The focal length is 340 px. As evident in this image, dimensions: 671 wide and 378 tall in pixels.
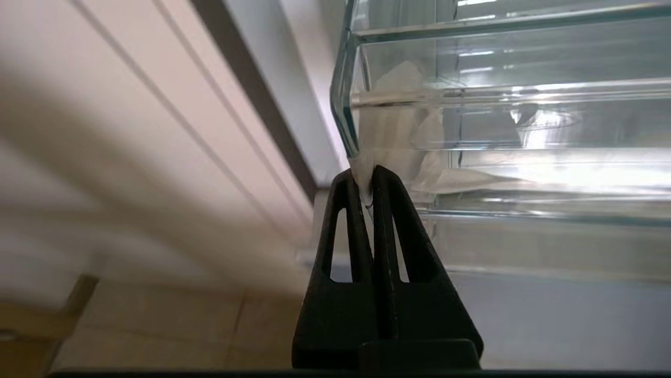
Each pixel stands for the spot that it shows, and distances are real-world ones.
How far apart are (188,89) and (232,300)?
1023mm

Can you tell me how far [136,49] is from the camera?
0.720ft

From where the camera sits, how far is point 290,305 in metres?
1.08

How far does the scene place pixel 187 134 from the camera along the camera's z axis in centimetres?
30.0

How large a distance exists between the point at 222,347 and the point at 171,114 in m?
1.01

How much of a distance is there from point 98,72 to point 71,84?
0.04m

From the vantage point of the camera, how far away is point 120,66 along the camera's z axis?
0.24 meters

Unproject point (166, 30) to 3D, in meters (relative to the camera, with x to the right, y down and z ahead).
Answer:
(-0.097, -0.092, 0.202)

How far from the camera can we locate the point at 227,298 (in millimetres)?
1142

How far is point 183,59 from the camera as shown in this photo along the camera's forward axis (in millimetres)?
221

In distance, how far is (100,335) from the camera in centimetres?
121.3

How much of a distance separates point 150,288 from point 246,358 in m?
0.46

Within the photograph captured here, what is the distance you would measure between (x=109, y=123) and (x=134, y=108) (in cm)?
4.8

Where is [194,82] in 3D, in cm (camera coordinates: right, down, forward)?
(-9.5, -7.3, 23.9)

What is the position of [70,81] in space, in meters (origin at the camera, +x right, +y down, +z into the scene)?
(-0.200, -0.081, 0.264)

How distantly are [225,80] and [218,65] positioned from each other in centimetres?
1.2

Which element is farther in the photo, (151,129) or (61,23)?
(151,129)

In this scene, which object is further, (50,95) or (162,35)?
(50,95)

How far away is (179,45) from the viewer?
21.1 cm

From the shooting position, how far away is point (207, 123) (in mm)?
280
